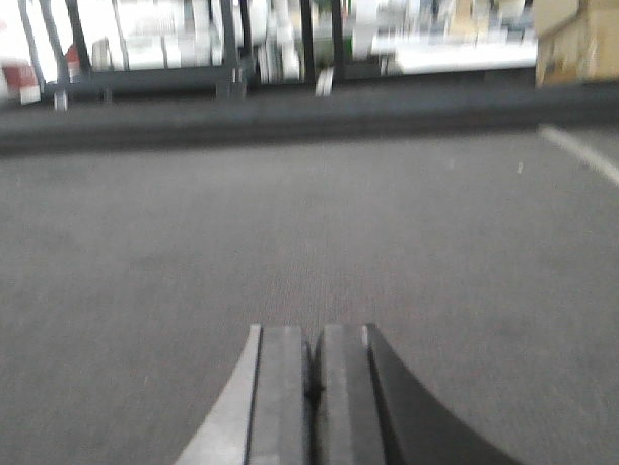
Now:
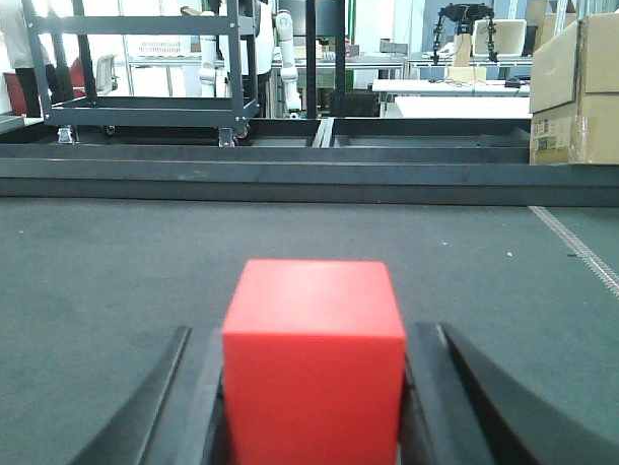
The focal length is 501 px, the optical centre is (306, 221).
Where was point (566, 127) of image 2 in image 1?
[573, 44]
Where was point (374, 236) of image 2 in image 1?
[379, 163]
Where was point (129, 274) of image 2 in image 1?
[129, 209]
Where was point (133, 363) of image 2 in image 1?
[135, 281]
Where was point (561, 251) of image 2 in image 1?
[574, 162]
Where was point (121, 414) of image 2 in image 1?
on the gripper
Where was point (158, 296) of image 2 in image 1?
[159, 225]
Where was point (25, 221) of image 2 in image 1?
[23, 173]
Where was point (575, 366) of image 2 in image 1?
[594, 255]
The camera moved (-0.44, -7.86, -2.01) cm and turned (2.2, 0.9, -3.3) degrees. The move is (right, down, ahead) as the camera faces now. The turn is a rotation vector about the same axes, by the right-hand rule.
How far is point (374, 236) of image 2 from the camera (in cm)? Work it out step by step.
Match in image 1: (379, 163)
Lens distortion: small
With the camera's turn undone = (379, 163) rotated by (-2.2, -0.9, 3.3) degrees = (373, 187)
Parallax in y = 187 - 236 = -49 px
Pixels from centre = 187 - 221 = -34 px
Depth = (focal length * move down - pixels from centre * move ahead) / parallax = (501 * (-7.86) - (-34) * (-2.01)) / (-49) = (-3937.86 - 68.34) / (-49) = -4006.2 / (-49) = 81.8 cm
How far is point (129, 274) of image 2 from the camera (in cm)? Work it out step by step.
Match in image 1: (129, 209)
Lens distortion: small
With the camera's turn undone = (129, 209) rotated by (-2.2, -0.9, 3.3) degrees = (121, 218)
Parallax in y = 218 - 274 = -56 px
Pixels from centre = 218 - 221 = -3 px
Depth = (focal length * move down - pixels from centre * move ahead) / parallax = (501 * (-7.86) - (-3) * (-2.01)) / (-56) = (-3937.86 - 6.03) / (-56) = -3943.89 / (-56) = 70.4 cm
